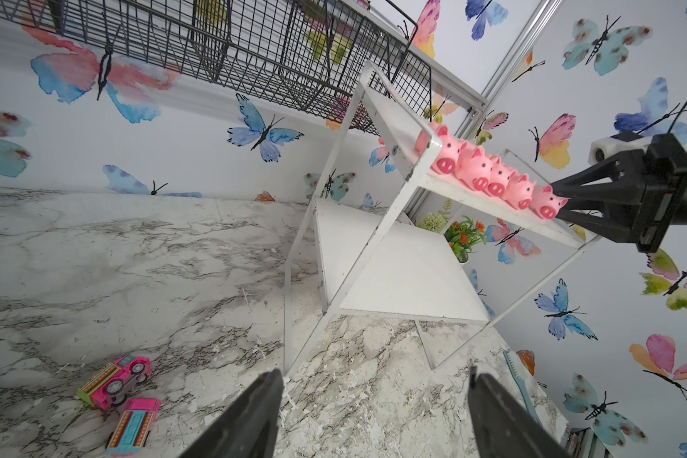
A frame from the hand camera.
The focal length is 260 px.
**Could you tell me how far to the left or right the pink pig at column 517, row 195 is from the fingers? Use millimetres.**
138 mm right.

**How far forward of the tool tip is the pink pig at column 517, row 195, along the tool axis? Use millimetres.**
176 mm.

